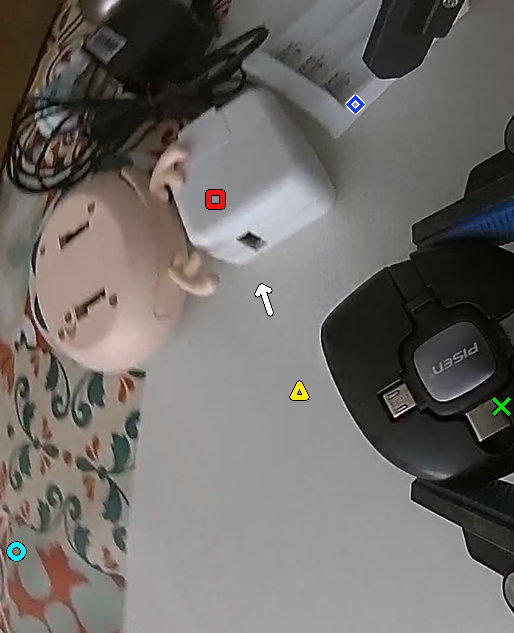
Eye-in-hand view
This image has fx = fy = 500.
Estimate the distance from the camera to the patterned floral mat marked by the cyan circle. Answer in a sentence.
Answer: The depth is 22.1 centimetres.
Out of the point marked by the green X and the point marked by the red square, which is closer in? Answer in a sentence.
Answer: That would be the point marked by the green X.
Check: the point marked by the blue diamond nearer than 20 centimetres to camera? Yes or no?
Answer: yes
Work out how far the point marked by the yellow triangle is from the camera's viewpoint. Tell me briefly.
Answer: 15.4 centimetres from the camera.
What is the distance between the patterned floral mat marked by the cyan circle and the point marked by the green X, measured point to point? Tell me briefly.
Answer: About 24.6 centimetres apart.
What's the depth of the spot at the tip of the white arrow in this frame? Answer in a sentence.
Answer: The camera is 16.6 centimetres from the spot at the tip of the white arrow.
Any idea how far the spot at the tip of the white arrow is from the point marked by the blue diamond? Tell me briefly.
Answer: Straight line: 6.9 centimetres.
